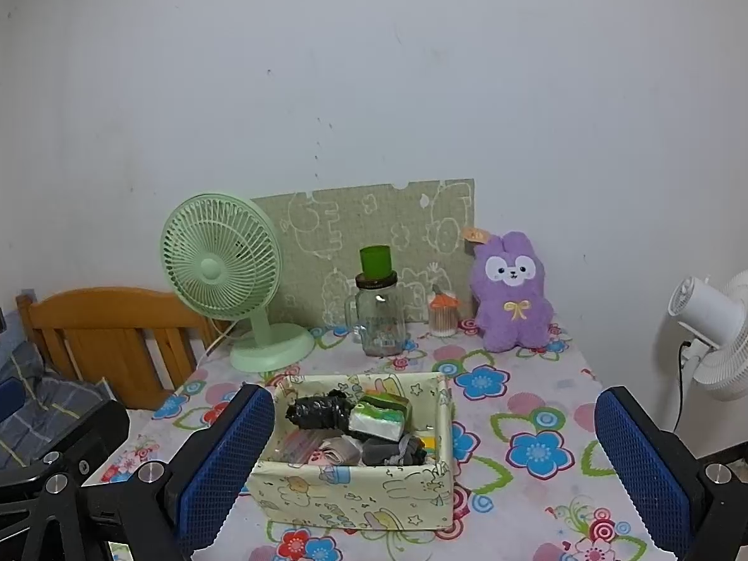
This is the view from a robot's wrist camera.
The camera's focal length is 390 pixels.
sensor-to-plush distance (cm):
66.7
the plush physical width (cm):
12.1
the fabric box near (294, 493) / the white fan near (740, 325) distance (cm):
79.3
